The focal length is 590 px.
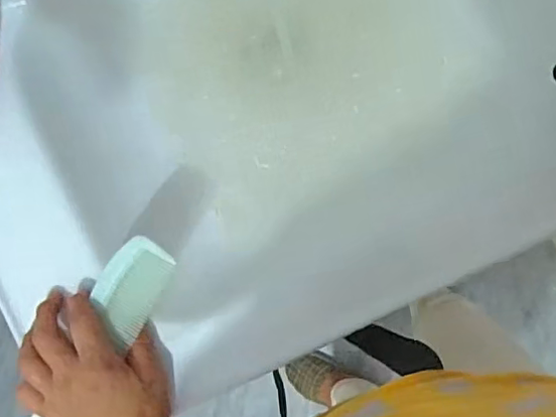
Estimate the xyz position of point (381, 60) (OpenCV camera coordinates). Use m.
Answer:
(0.092, -0.130, 0.525)

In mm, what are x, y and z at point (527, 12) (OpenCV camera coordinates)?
(202, -158, 481)

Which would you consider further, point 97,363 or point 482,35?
point 482,35

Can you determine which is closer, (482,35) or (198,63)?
(482,35)

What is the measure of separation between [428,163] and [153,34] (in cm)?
27.8

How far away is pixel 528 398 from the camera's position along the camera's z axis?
0.290 metres

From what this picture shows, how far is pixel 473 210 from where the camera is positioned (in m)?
0.488

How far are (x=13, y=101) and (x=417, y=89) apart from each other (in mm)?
341

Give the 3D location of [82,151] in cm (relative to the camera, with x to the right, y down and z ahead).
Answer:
(-17.0, -4.9, 52.0)

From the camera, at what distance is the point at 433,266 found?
0.488m

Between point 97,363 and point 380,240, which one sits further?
point 380,240

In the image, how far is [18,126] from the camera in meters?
0.506

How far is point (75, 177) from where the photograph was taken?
51.1cm

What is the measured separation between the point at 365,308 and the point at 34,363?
10.20 inches

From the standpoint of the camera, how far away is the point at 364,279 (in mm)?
500

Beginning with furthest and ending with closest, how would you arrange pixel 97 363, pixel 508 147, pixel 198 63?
pixel 198 63, pixel 508 147, pixel 97 363

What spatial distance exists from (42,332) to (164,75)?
257 mm

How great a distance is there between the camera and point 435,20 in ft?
1.663

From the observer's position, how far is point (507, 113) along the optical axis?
1.599 feet

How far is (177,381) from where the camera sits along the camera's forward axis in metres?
0.469

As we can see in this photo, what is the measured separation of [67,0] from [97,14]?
26mm

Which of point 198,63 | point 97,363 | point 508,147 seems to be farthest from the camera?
point 198,63

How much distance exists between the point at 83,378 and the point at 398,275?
25.8 centimetres
